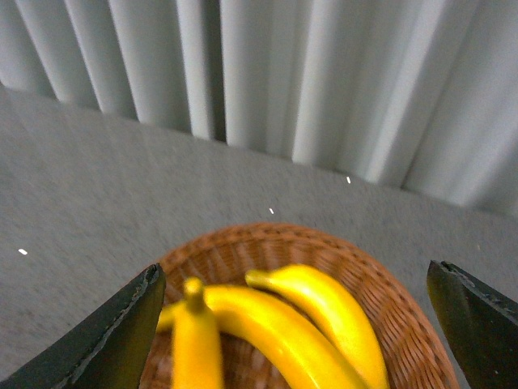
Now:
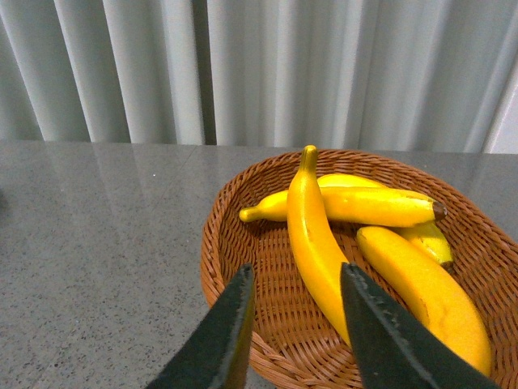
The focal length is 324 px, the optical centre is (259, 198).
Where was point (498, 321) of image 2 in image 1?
out of view
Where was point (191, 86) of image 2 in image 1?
[199, 72]
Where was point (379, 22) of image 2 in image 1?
[476, 20]
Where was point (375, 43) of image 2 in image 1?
[462, 52]
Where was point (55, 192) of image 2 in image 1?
[25, 187]
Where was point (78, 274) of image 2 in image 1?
out of view
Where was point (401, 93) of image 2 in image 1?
[482, 130]
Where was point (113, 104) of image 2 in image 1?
[122, 75]
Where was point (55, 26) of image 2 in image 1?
out of view
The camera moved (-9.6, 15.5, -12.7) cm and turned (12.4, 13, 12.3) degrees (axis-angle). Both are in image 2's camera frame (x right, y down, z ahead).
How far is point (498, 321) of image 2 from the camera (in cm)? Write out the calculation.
Match in image 1: out of view, so can't triangulate
Depth ≈ 23.9 cm
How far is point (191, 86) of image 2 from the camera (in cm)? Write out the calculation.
Match in image 1: (199, 72)
Lens distortion: small
Without the rotation = (199, 72) rotated by (-12.4, -13, -12.3) degrees = (105, 164)
Disparity in x = 105 - 191 = -86 px
Pixels from centre = 105 - 259 = -154 px
Depth = (focal length * move right - pixels from centre * move ahead) / disparity = (324 * (-9.6) - (-154) * (-12.7)) / (-86) = (-3110.4 - 1955.8) / (-86) = -5066.2 / (-86) = 58.9 cm
